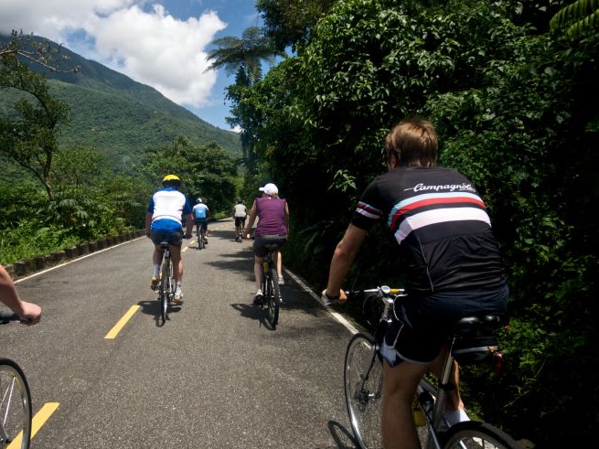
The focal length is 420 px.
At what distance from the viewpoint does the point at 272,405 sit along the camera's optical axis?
12.0 ft

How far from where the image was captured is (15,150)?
21.0 metres

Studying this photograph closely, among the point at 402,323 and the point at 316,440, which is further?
the point at 316,440

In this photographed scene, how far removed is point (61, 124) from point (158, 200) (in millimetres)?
21925

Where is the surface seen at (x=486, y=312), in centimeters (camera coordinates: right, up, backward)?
(83, -41, -209)

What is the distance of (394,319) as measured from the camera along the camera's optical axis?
2300mm

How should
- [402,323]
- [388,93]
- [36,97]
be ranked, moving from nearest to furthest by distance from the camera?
[402,323] < [388,93] < [36,97]

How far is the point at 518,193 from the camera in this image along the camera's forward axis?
517cm

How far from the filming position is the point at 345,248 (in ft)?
8.03

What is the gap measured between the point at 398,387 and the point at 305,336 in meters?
3.67

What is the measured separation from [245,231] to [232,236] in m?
17.8

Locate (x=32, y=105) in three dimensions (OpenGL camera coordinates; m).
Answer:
(-15.41, 6.88, -22.28)

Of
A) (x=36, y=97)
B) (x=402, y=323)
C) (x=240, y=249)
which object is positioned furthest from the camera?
(x=36, y=97)

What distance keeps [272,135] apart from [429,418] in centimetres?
895

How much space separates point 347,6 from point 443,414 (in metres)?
6.41

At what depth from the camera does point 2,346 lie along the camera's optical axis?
4.56m

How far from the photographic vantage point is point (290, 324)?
638 centimetres

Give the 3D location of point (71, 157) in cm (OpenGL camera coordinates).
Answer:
(-1385, 406, -2369)

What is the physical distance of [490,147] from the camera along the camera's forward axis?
208 inches

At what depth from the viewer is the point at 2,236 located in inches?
571

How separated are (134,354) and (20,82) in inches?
845

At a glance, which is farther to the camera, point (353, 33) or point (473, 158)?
point (353, 33)

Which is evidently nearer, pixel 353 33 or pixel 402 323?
pixel 402 323
